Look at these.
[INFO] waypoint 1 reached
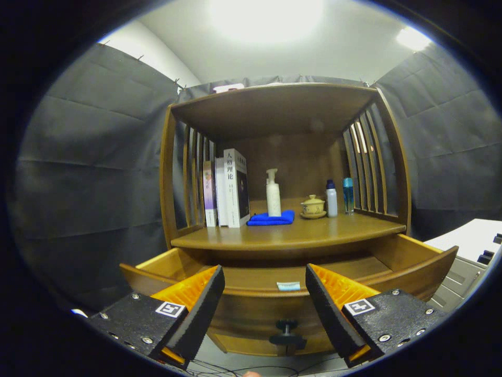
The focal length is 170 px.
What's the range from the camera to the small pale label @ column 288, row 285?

28.8 centimetres

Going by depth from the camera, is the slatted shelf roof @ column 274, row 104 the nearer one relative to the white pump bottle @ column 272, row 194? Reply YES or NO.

YES

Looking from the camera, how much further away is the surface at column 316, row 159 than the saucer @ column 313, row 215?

12.7 centimetres

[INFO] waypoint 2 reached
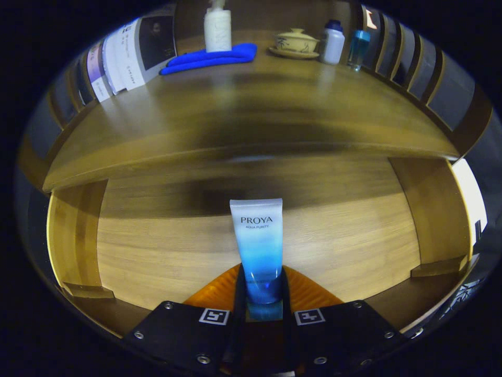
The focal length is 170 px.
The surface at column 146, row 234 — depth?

17.8 centimetres

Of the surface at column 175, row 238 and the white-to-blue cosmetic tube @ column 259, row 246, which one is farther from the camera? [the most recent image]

The surface at column 175, row 238

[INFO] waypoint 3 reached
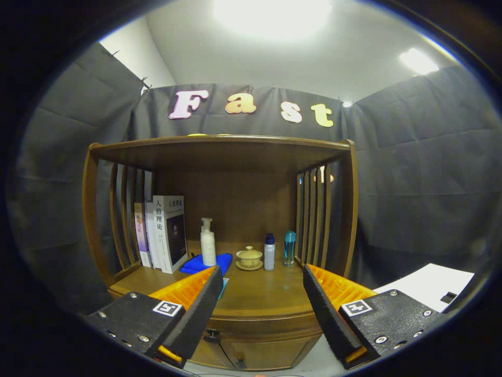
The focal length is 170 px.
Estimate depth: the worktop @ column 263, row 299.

32.0 centimetres

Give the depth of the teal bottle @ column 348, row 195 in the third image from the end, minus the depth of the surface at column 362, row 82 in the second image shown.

36.7 centimetres

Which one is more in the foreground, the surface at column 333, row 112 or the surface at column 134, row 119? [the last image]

The surface at column 134, row 119

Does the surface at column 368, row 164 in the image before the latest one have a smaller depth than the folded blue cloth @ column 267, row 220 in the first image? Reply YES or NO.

YES

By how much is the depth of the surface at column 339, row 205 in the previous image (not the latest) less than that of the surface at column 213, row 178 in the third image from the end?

35.6 centimetres

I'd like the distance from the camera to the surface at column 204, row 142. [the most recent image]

27.4 centimetres

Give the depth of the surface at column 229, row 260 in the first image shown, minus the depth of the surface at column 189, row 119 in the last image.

-51.6 centimetres

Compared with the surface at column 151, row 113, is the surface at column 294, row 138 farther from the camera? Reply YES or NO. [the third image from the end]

NO

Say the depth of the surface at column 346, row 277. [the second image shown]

14.6 centimetres

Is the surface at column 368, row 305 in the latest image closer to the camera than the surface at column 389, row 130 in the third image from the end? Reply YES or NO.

YES

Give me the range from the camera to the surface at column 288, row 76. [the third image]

155.0 centimetres

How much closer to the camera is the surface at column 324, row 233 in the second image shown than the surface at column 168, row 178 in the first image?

19.9 centimetres

